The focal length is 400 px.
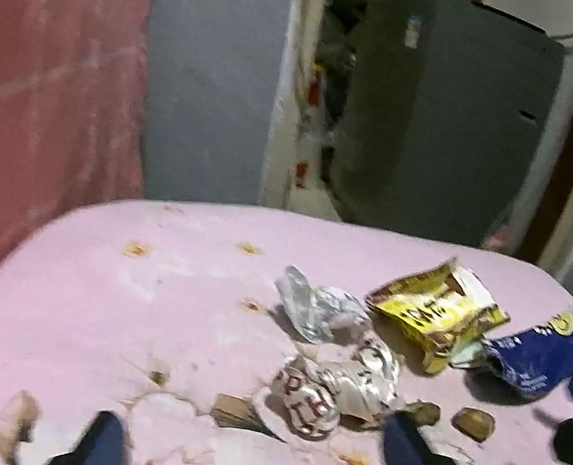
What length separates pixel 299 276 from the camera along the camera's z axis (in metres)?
0.191

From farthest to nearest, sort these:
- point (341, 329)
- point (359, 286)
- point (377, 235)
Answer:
point (377, 235) > point (359, 286) > point (341, 329)

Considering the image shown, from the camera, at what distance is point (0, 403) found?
0.116 meters

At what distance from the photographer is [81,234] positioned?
0.227 meters

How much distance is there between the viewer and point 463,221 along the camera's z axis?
3.863ft

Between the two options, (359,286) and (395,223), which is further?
(395,223)

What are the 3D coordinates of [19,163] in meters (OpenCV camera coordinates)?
(-0.177, -0.056, 0.224)

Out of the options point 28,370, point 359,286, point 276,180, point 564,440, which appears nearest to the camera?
point 564,440

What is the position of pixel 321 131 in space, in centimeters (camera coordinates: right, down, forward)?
(14.2, -40.8, 156.5)

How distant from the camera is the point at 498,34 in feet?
2.900

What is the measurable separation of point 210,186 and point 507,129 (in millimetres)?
901

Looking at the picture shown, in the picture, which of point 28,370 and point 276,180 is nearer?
point 28,370

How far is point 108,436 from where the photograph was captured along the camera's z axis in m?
0.094

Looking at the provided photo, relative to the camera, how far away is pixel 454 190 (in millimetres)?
1120

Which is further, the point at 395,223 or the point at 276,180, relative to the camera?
the point at 395,223

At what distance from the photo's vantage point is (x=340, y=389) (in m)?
0.142

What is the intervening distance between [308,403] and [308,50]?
1.866ft

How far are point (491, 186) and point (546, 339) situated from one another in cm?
104.2

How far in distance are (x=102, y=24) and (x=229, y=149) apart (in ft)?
1.137

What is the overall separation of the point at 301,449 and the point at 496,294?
20.9 cm

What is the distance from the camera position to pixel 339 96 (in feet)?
5.016

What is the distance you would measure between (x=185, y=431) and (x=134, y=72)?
447mm

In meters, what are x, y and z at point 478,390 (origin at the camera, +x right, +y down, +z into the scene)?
(0.105, 0.079, 0.183)
